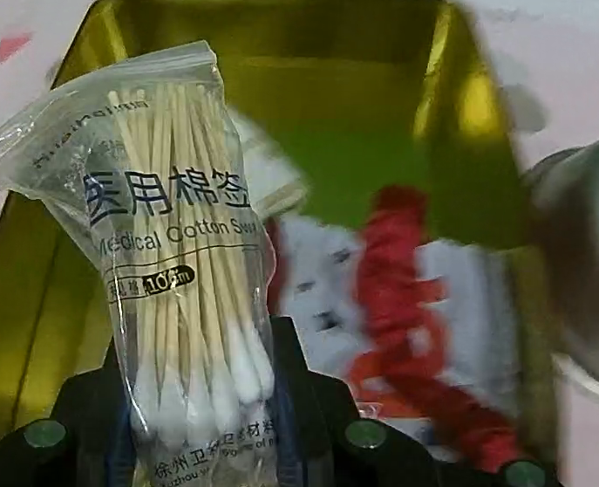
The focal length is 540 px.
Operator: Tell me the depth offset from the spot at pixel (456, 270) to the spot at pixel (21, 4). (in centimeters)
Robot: 10.5 cm
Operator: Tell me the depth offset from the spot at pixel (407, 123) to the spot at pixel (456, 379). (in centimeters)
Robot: -7.8 cm
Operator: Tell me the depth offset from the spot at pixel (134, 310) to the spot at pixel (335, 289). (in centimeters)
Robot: 6.7 cm
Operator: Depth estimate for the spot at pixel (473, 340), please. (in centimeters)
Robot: 17.3 cm
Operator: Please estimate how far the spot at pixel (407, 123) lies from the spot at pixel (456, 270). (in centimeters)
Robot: 8.8 cm
